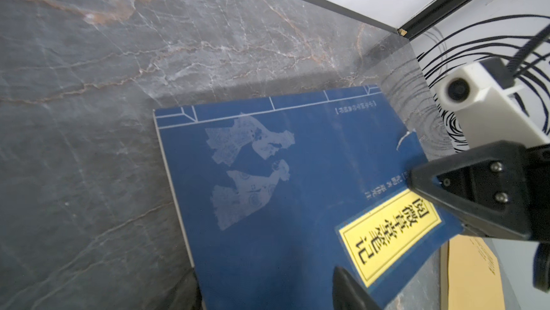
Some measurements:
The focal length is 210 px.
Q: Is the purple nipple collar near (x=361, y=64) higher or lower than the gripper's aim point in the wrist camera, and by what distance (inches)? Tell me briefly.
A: This photo doesn't show any purple nipple collar.
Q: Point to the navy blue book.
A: (x=263, y=208)
